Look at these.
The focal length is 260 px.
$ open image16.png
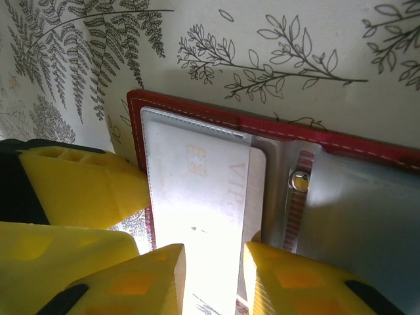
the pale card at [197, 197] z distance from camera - 103mm
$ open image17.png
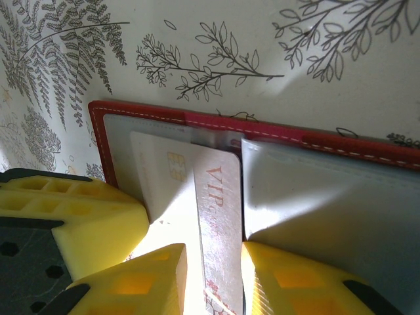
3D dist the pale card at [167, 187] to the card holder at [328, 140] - 69mm
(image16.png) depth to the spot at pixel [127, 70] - 111mm
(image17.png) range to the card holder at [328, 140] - 66mm
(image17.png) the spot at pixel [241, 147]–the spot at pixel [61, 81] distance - 120mm
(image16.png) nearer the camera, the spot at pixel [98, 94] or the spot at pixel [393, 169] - the spot at pixel [393, 169]
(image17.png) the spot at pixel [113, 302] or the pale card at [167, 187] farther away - the pale card at [167, 187]
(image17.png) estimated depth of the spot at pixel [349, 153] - 64mm
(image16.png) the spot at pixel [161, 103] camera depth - 101mm
